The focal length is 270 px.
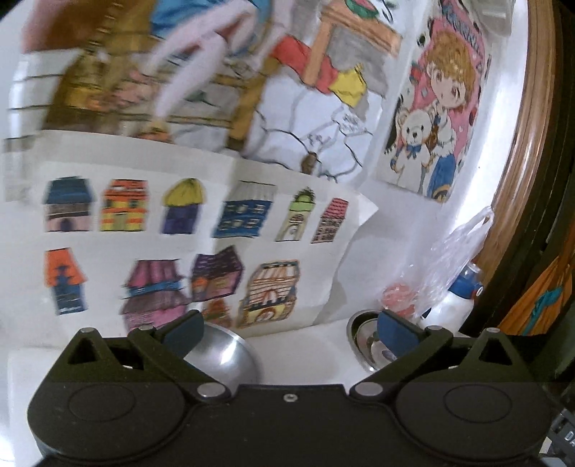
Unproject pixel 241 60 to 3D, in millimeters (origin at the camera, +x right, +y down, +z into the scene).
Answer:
(-40, -156, 183)

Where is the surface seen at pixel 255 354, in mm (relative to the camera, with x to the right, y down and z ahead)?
(-36, 112, 266)

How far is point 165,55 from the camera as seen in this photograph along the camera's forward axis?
0.151 m

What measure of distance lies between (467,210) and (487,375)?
594mm

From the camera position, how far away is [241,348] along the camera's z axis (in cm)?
27.3

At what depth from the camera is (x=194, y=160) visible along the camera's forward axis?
0.690 ft

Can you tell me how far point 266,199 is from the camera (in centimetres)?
26.8

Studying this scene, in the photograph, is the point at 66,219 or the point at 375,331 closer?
the point at 66,219

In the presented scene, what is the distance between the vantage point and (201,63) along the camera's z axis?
6.67 inches

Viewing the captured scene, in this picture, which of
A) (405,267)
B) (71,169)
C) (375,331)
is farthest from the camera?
(405,267)

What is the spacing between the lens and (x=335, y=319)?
0.443 m

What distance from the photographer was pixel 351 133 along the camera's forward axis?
277 millimetres

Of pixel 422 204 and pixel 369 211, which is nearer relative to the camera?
pixel 369 211

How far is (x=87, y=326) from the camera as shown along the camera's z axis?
0.224 meters

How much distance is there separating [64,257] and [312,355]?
1.075 ft

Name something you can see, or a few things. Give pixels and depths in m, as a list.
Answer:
- bowl (223, 354): 0.277 m
- house drawing (217, 276): 0.283 m

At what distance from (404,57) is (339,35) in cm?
10.9

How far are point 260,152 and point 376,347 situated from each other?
327 mm
